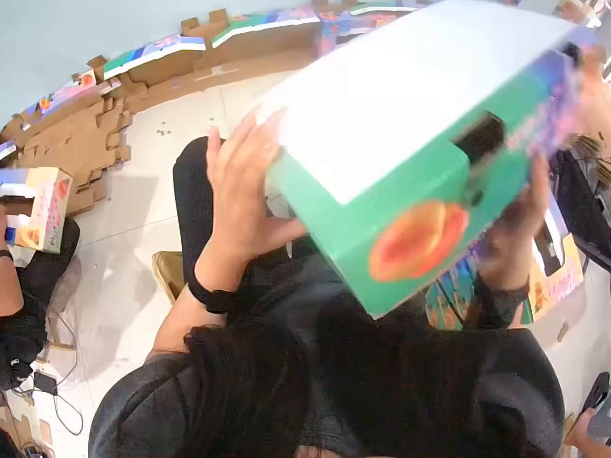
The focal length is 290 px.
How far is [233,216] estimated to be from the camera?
9.95 inches

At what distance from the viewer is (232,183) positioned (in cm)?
22.9

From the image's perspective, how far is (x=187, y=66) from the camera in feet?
3.94

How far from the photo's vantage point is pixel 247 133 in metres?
0.22

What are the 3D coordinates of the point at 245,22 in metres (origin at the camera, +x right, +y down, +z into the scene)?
(-0.244, -0.917, 1.039)

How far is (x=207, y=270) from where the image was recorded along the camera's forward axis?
30.0 centimetres

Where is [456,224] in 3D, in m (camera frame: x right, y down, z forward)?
(0.096, -0.003, 0.169)

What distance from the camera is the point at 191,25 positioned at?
1.02m

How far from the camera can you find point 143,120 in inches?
45.89

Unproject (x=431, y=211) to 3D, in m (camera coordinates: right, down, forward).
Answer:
(0.068, -0.009, 0.148)

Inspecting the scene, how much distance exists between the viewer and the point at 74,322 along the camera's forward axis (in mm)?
809

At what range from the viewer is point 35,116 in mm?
984
